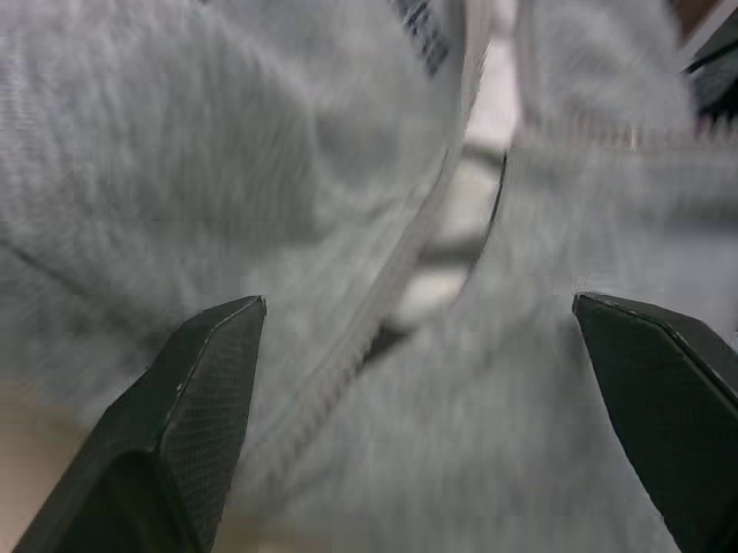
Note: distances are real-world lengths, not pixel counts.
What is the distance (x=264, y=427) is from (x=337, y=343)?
2.4cm

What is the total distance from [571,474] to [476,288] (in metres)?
0.05

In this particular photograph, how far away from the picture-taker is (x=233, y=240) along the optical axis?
91mm

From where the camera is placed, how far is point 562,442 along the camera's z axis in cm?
9.9

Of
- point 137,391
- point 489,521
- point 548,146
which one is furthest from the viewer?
point 548,146

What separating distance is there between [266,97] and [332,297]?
0.04m

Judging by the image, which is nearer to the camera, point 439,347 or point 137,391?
point 137,391

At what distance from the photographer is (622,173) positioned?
0.411ft

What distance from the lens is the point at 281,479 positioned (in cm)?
9.1

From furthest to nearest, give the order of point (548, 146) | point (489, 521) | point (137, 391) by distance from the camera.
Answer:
point (548, 146)
point (489, 521)
point (137, 391)

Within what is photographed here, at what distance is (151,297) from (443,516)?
0.232 ft

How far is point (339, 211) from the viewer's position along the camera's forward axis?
0.11 metres

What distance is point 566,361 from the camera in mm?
105

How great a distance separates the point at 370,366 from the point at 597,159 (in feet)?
0.29

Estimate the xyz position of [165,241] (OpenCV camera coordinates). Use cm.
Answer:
(-3.6, -0.7, 8.1)

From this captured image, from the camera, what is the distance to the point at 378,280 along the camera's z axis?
11.1 cm

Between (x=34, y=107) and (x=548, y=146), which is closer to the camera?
(x=34, y=107)

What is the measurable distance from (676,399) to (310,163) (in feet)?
0.27

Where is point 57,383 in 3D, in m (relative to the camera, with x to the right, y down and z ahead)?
(-0.051, 0.017, 0.073)

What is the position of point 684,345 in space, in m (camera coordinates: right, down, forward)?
(0.049, 0.010, 0.070)

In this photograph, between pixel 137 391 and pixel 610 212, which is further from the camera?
pixel 610 212

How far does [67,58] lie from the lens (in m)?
0.07

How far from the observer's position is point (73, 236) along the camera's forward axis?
0.07 meters
